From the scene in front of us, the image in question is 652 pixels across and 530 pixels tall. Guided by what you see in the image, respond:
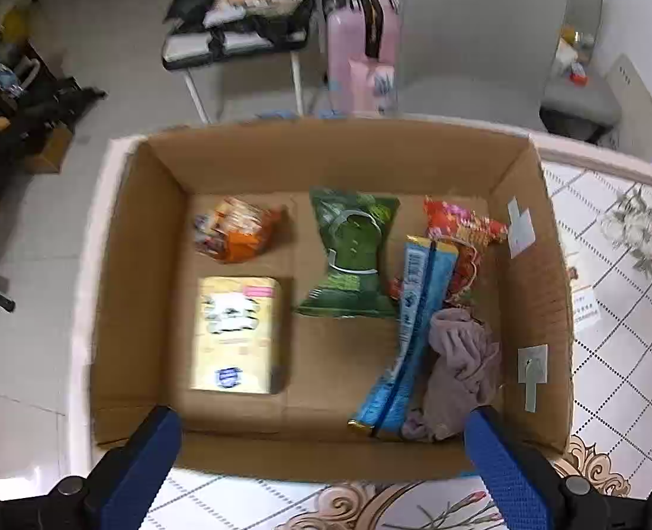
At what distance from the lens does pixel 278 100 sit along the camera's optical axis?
4.313ft

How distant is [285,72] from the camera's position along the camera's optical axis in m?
1.365

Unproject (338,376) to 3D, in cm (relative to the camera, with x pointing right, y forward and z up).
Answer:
(1.1, 30.6, -9.7)

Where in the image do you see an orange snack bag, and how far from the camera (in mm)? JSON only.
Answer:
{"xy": [239, 230], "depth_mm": 293}

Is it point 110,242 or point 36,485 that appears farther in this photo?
point 36,485

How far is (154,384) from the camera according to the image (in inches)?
11.43

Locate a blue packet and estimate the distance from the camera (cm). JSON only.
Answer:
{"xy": [411, 340], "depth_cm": 27.5}

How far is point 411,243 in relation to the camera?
29.1 centimetres

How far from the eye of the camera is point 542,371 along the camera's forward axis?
23.5 cm

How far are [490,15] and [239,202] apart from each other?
0.721 m

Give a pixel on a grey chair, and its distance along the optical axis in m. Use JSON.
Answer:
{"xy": [479, 20], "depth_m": 0.613}

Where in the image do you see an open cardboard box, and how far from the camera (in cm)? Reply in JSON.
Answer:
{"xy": [319, 156], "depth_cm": 30.7}

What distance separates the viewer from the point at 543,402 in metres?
0.223

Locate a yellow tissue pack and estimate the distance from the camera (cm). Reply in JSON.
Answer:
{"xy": [239, 334], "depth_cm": 27.1}

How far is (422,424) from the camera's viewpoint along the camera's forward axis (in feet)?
0.882

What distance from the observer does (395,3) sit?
0.777 meters

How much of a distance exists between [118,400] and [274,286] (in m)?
0.155

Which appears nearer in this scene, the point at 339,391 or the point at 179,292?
the point at 339,391

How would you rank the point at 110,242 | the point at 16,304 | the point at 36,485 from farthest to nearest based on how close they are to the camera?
the point at 16,304 > the point at 36,485 > the point at 110,242

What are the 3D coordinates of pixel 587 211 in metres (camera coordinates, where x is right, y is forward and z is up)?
(0.319, 0.359, 0.075)

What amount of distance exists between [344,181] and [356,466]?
249 mm

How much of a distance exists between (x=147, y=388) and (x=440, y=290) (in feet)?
0.857

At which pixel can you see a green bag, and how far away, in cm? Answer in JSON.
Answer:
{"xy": [355, 257], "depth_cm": 29.2}
